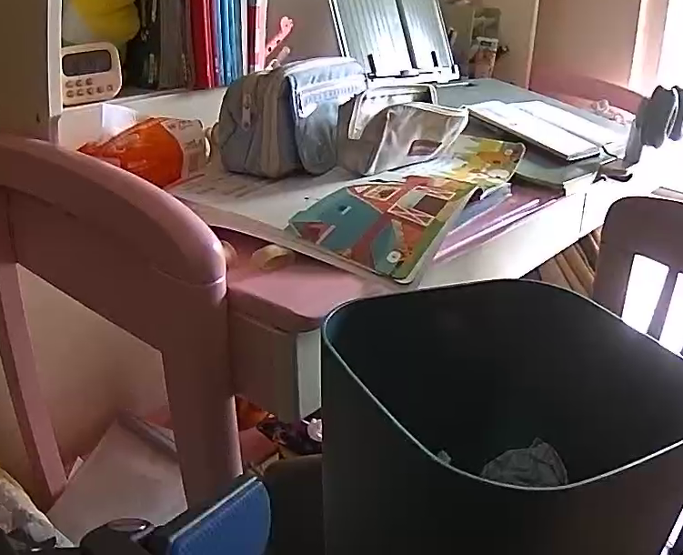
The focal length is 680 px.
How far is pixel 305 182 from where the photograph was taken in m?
0.648

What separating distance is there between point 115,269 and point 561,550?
1.481 feet

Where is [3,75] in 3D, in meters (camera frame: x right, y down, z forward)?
(-0.410, -0.237, 0.713)

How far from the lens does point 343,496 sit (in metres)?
0.428

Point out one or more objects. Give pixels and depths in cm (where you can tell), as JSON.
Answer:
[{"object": "dark green square trash bin", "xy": [507, 469]}, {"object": "orange packet", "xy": [147, 147], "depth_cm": 64.2}, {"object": "pink desk", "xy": [129, 223], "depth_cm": 51.1}]

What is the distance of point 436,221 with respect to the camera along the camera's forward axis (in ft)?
1.891

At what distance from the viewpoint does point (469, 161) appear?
792 mm

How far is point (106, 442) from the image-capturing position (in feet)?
3.357

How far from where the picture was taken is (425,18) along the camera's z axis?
46.98 inches

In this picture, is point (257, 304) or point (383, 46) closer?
point (257, 304)

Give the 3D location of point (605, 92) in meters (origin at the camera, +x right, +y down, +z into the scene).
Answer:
(0.568, -0.420, 1.393)

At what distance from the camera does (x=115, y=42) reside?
731mm

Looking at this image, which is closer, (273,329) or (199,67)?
(273,329)

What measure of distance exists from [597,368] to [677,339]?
266 millimetres

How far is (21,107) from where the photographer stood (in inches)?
27.36

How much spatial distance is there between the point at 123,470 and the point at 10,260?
366 mm

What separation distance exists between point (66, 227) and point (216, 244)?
26.1cm

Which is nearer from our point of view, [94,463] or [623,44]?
[94,463]
